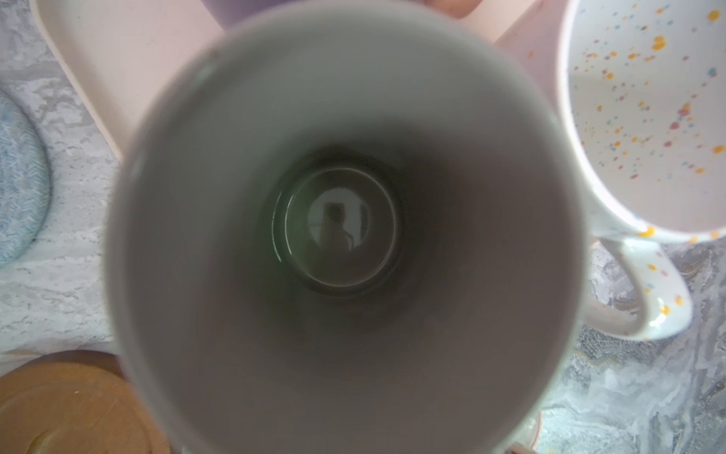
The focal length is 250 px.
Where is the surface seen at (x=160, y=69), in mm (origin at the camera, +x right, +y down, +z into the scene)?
(-109, -79, 136)

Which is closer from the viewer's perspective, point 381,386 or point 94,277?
point 381,386

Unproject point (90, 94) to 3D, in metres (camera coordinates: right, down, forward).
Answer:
(-0.137, -0.063, 0.127)

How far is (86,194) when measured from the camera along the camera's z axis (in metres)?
0.139

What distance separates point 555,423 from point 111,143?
0.320 m

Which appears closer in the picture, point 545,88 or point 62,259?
point 545,88

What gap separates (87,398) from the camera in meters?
0.136

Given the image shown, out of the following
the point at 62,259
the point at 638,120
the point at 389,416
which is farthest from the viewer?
the point at 62,259

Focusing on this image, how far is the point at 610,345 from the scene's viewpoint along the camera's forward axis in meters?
0.189

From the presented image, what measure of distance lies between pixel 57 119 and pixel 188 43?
80 mm

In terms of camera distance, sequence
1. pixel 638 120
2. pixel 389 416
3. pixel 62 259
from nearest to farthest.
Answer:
pixel 389 416 < pixel 638 120 < pixel 62 259

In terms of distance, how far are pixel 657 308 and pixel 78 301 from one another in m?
0.260

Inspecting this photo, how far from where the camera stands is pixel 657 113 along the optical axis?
110mm

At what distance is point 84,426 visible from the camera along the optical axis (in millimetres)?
138

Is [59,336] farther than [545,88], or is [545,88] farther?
[59,336]

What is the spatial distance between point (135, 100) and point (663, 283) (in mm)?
239

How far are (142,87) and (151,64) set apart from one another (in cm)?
1.2

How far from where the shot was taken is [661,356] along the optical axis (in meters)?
0.195

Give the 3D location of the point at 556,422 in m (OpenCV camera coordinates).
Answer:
(0.139, 0.131, 0.187)

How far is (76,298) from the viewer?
14.2 centimetres

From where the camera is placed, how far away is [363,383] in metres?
0.066

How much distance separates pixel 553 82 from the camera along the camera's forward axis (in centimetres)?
6.6

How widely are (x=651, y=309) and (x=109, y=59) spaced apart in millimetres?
255
